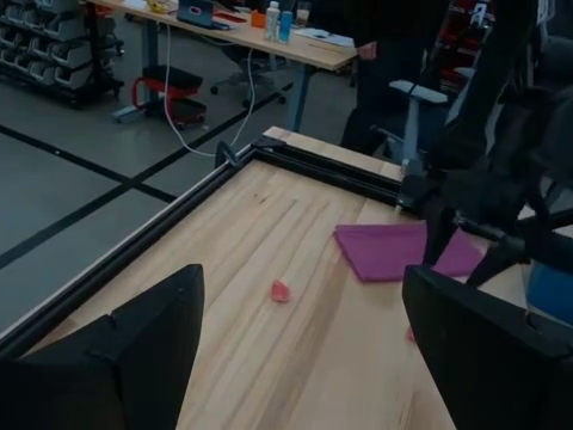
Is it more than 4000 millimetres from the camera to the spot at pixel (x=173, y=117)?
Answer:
Nope
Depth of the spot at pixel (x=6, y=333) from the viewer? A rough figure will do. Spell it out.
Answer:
Three hundred eighty-one millimetres
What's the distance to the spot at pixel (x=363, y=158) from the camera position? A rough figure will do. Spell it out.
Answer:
Eight hundred ninety-two millimetres
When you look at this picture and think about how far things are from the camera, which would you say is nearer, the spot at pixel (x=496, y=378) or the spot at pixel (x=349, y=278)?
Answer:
The spot at pixel (x=496, y=378)
